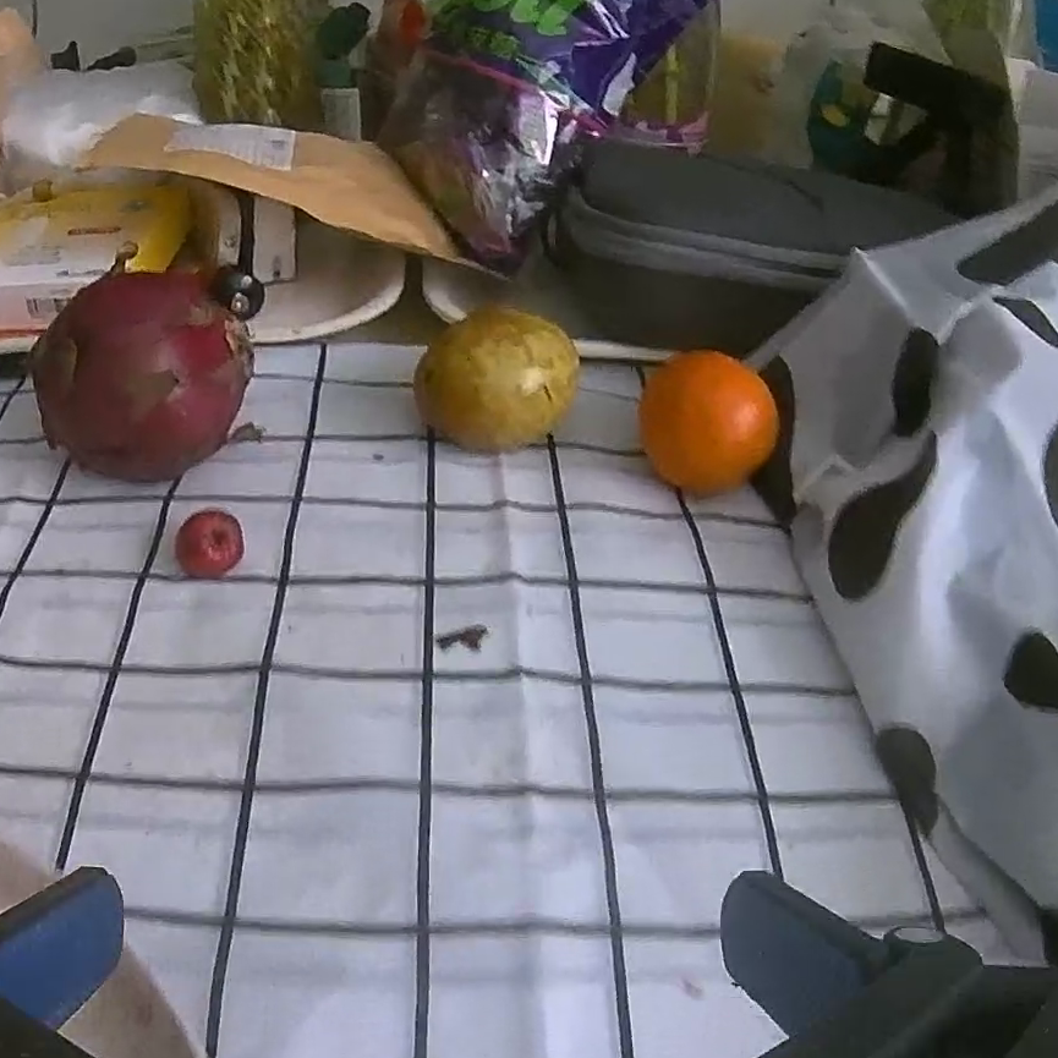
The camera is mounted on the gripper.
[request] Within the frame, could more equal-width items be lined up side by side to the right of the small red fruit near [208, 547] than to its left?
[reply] Yes.
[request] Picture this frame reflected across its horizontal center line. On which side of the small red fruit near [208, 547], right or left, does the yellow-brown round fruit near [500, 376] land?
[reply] Right.
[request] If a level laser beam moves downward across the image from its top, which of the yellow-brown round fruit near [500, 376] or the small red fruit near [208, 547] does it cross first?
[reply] The yellow-brown round fruit.
